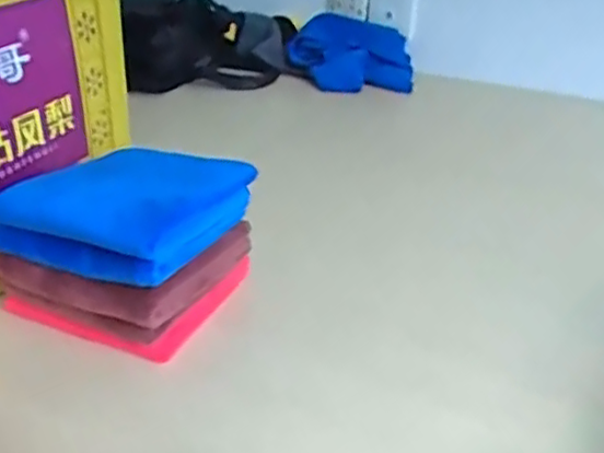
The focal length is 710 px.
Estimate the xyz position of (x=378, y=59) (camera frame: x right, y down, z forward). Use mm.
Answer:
(154, -338, 1431)

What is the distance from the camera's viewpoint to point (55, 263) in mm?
610

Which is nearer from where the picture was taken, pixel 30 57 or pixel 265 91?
pixel 30 57

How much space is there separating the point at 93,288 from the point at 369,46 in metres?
0.996

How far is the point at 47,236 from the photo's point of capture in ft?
1.979

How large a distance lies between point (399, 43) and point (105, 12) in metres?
0.821

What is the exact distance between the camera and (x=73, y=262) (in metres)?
0.596

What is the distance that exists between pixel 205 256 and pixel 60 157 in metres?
0.247

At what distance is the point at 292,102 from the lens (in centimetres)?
136.3

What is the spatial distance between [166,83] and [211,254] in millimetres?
853

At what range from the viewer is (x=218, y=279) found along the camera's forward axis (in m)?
0.693

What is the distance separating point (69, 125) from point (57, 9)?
0.458ft

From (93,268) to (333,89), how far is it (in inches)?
35.01

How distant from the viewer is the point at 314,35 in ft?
4.997

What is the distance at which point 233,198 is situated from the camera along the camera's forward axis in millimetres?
648

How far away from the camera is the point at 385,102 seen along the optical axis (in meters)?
1.394

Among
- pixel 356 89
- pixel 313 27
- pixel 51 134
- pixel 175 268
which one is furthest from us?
pixel 313 27

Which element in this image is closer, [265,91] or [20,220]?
[20,220]

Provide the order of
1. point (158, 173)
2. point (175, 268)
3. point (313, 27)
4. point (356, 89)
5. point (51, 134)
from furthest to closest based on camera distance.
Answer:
point (313, 27)
point (356, 89)
point (51, 134)
point (158, 173)
point (175, 268)

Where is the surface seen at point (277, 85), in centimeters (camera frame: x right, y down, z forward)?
(-5.0, -28.3, 142.1)

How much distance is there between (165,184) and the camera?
0.637m

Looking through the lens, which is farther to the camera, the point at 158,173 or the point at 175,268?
the point at 158,173

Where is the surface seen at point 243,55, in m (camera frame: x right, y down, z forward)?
(-0.136, -0.396, 1.632)
